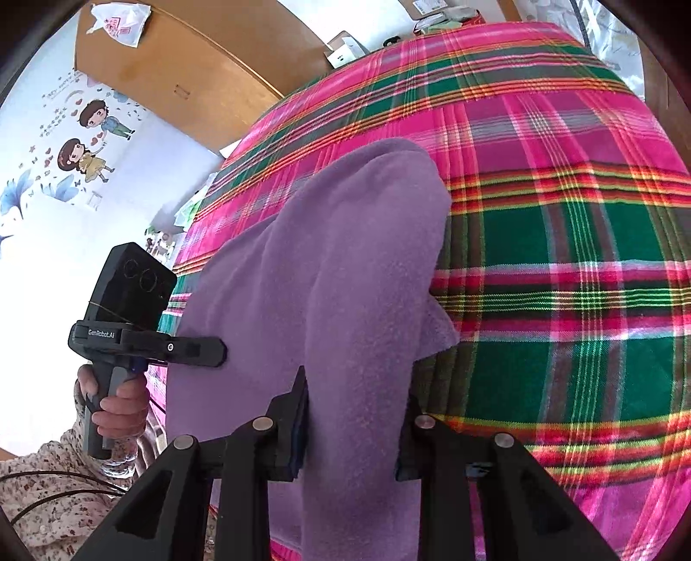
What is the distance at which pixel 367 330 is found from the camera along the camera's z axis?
92 millimetres

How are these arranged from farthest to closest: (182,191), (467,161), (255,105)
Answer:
(182,191) → (255,105) → (467,161)

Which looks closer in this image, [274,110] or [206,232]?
[206,232]

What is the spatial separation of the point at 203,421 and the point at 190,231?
49.7 centimetres

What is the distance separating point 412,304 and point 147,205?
1763 millimetres

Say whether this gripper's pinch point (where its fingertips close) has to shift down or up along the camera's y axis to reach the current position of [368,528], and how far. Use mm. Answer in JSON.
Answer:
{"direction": "down", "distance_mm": 51}

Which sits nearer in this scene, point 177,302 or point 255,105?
point 177,302

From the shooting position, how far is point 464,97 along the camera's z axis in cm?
18.4

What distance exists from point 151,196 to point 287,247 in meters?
1.676

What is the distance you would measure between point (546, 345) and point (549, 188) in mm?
101

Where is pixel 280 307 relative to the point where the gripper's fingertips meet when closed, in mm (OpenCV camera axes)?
(-39, -33, 28)

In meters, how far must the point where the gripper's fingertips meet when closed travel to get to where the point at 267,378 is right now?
0.053

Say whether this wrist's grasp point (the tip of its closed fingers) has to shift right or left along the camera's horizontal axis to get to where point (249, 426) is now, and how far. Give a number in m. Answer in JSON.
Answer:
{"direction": "left", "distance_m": 0.032}

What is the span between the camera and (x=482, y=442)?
0.070m

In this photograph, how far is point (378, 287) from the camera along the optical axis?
0.096 metres

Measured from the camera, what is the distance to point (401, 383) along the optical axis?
0.275 feet

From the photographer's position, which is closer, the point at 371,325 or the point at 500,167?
the point at 371,325

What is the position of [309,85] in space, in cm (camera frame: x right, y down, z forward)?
(-7.9, -50.9, 46.5)

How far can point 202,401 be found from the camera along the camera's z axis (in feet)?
0.596

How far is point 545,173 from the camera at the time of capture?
0.123 meters

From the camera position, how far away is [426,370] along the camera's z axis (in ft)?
0.452

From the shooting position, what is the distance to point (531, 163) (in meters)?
0.131

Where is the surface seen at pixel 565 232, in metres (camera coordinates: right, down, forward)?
(0.128, -0.040, 0.108)

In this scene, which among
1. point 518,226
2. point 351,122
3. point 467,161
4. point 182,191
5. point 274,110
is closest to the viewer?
point 518,226

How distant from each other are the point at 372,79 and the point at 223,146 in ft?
4.810

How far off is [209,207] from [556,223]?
1.915 ft

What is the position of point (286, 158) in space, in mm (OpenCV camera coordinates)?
(-81, -210, 342)
